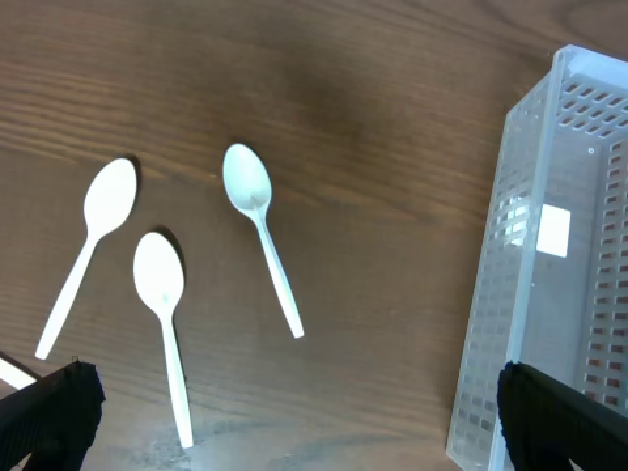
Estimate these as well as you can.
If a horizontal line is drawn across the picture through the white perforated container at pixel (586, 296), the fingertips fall below it.
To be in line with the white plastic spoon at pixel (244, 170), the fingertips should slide 44 mm left.
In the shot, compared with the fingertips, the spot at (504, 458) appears lower.
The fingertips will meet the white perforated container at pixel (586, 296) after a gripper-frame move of 264 mm right, 144 mm down and 249 mm forward.
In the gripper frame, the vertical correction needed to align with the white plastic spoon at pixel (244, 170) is 36 mm down.
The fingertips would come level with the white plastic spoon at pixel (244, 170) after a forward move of 279 mm.
